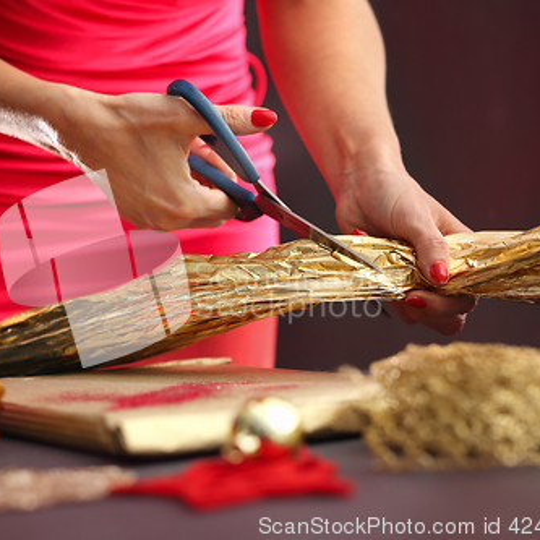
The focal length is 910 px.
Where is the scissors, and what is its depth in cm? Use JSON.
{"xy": [250, 175], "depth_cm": 58.2}
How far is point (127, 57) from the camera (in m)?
0.738
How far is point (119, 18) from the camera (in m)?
0.723
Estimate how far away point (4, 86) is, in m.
0.583
